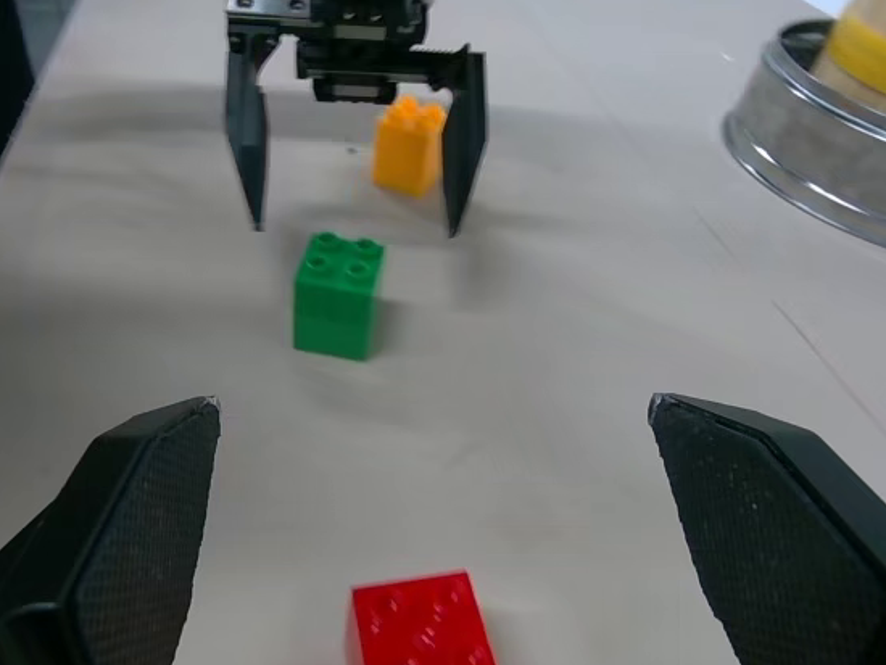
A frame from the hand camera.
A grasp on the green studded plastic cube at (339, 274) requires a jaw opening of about 3 centimetres.
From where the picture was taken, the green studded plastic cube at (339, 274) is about 23 centimetres away.
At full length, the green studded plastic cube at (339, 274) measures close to 4 centimetres.
